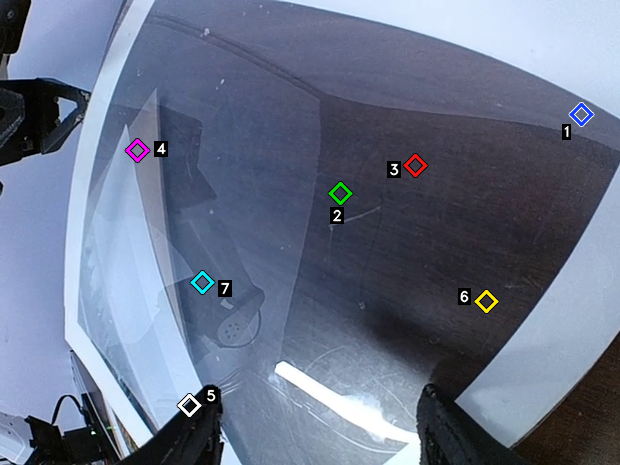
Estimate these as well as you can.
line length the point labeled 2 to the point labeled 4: 197 millimeters
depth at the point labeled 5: 77 millimeters
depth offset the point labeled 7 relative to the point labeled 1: 103 millimeters
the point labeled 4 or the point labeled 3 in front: the point labeled 3
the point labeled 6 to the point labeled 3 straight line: 46 millimeters
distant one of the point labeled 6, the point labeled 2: the point labeled 2
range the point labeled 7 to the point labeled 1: 178 millimeters
